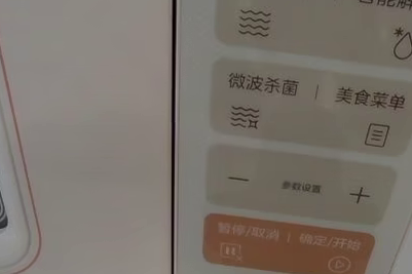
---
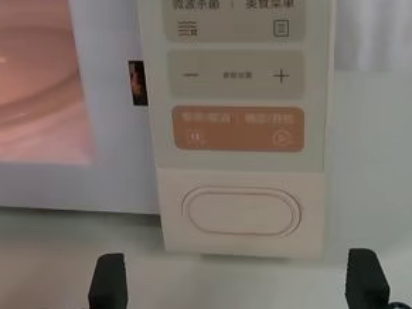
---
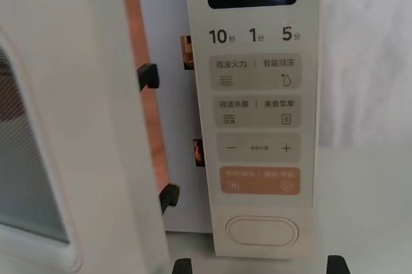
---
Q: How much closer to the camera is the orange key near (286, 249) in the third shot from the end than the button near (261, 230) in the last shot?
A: 4.9 in
